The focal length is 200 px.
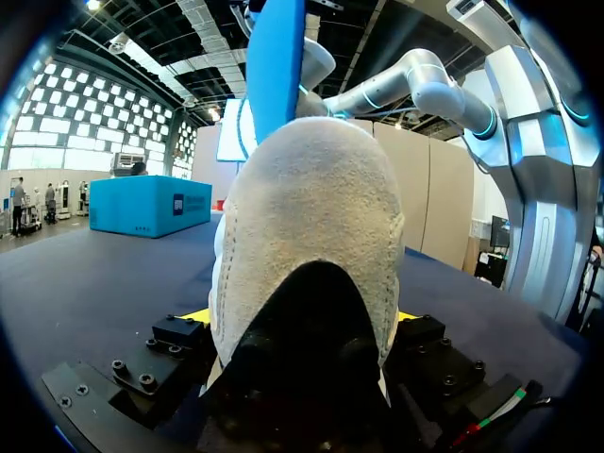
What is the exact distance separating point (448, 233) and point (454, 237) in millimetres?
131

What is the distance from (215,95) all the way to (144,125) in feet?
7.425

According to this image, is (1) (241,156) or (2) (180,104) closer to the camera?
(1) (241,156)

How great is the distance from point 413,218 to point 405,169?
602mm

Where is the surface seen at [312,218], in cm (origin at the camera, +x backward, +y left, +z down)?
(-6.3, -0.4, -0.4)

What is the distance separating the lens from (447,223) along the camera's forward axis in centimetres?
212.4

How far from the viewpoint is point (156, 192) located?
0.342m

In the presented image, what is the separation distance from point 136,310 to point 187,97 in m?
6.448

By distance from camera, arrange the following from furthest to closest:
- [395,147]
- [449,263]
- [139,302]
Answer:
[449,263] > [395,147] > [139,302]

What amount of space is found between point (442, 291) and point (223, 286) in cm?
27.4

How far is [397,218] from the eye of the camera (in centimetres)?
6.6

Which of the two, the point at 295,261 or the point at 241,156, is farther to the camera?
the point at 241,156

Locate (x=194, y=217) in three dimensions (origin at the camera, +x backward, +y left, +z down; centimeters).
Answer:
(-56.1, 32.8, -4.3)

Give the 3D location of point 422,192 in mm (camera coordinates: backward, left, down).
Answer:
(-2093, -1501, -481)

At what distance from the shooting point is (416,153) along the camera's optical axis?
2021mm

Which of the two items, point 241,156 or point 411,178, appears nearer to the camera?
point 241,156

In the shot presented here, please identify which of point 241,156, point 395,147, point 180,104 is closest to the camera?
point 241,156

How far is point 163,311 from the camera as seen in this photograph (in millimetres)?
130

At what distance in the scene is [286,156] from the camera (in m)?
0.065

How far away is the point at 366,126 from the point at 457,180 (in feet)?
4.760

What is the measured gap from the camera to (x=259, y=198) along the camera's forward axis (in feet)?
0.213

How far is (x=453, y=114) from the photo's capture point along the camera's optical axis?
1.076 ft

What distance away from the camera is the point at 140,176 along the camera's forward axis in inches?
12.90
